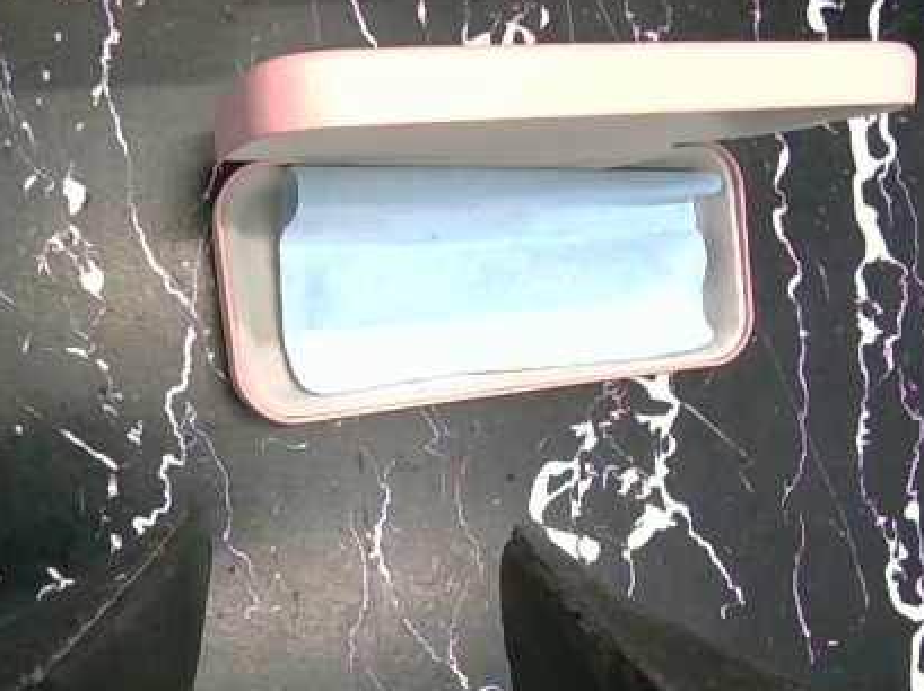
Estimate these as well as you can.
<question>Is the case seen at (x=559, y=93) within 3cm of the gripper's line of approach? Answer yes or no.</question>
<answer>no</answer>
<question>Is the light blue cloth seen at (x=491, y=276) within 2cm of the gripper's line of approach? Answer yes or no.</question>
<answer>no</answer>
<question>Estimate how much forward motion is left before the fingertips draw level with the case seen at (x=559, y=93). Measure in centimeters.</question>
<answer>8.1cm</answer>
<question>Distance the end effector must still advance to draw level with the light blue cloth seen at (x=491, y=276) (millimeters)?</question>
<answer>119mm</answer>
